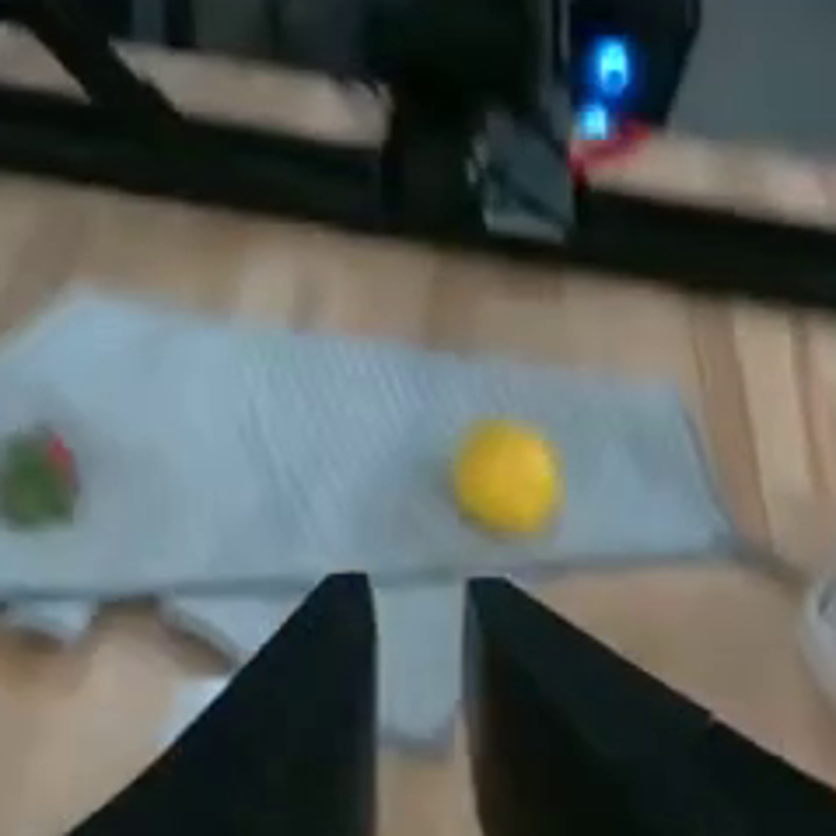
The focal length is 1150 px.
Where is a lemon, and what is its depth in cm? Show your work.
Location: (501, 477)
Opposite edges: (508, 421), (508, 536)
Size in pixels = 536 − 421 = 115 px
True size ≈ 4.8 cm
Distance = focal length × true size / size in pixels = 1150 × 4.8 / 115 = 48.0 cm
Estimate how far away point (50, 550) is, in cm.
43.1
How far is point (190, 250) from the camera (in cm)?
62.0
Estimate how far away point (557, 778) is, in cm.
7.4
